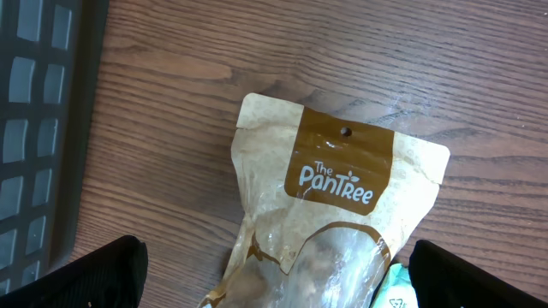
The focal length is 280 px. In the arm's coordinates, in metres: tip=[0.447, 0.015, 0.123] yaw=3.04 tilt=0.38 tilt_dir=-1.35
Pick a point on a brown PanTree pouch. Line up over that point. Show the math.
Brown PanTree pouch: pixel (339, 176)
Spot straight below the gripper: (290, 194)
Error right in the image ≈ 0.032 m
Error up in the image ≈ 0.012 m
Image right, in the arm's axes = (cos(yaw), sin(yaw)) = (cos(3.04), sin(3.04)) = (-0.995, 0.101)
Image up, in the arm's axes = (-sin(yaw), cos(yaw)) = (-0.101, -0.995)
Move = error right * image right + error up * image up = 0.032 * (-0.995, 0.101) + 0.012 * (-0.101, -0.995) = (-0.033, -0.009) m
Goal = tip + move = (0.447, 0.015) + (-0.033, -0.009) = (0.414, 0.006) m
Length of the move = sqrt((-0.033)^2 + (-0.009)^2) = 0.034 m
Already lined up (within 0.02 m)? 0.034 >= 0.02, so no
